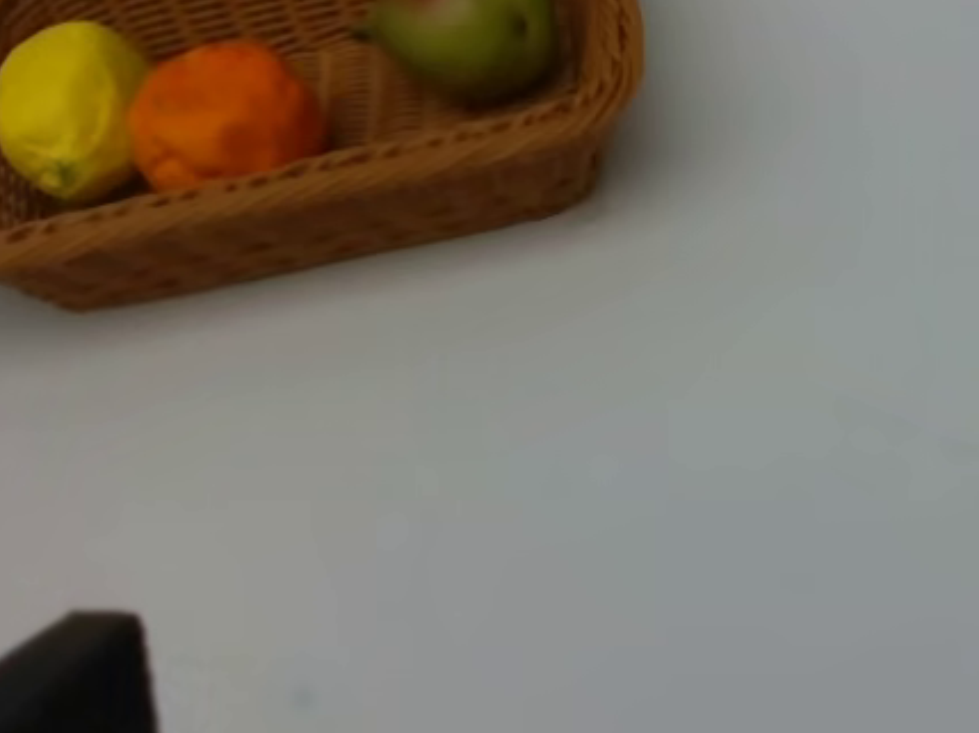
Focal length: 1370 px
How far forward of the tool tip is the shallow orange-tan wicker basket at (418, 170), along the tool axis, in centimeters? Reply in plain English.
In the gripper's forward direction, the gap from the tips to the shallow orange-tan wicker basket at (418, 170) measures 38.0 cm.
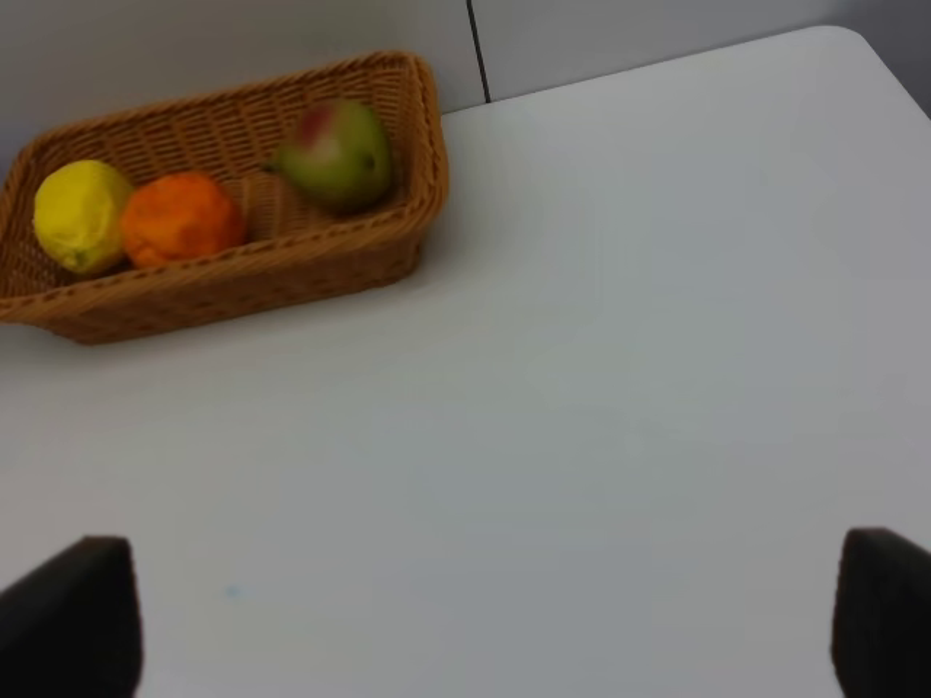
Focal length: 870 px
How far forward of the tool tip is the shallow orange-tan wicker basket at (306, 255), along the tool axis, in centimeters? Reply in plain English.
In the gripper's forward direction, the gap from the tips to the shallow orange-tan wicker basket at (306, 255) measures 37.9 cm.
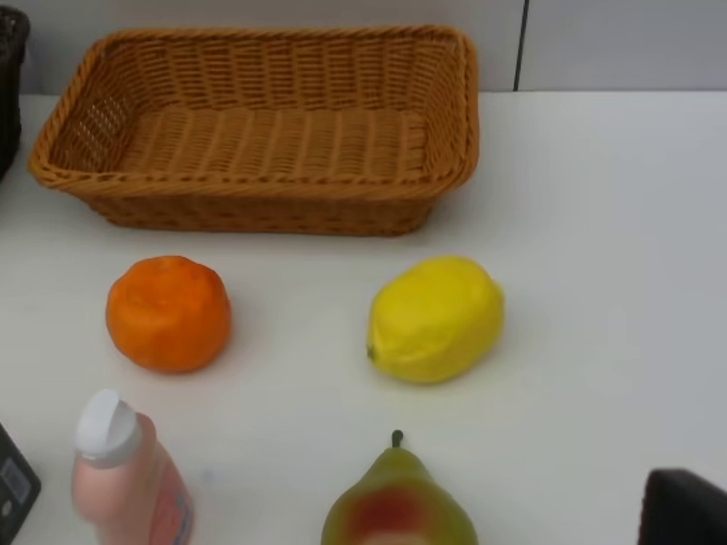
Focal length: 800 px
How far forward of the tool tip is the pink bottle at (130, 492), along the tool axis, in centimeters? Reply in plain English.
In the gripper's forward direction, the gap from the tips to the pink bottle at (130, 492) measures 19.9 cm.
